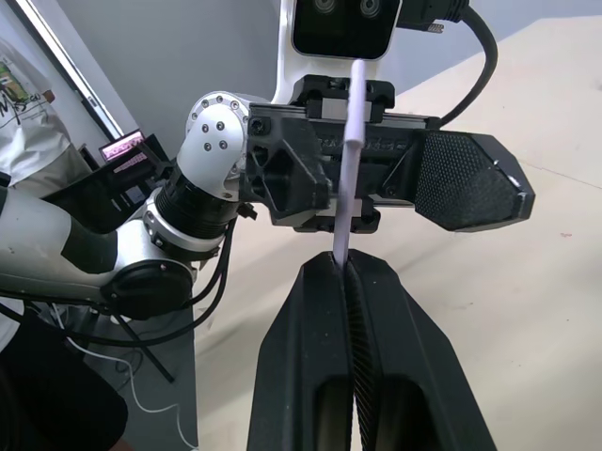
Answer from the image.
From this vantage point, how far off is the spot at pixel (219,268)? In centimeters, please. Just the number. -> 33
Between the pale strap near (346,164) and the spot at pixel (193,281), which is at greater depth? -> spot at pixel (193,281)
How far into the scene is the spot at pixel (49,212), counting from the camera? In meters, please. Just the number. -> 0.26
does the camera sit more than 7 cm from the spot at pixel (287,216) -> Yes.
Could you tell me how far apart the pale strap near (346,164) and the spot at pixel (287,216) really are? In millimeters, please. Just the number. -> 32
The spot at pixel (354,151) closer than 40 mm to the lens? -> No.
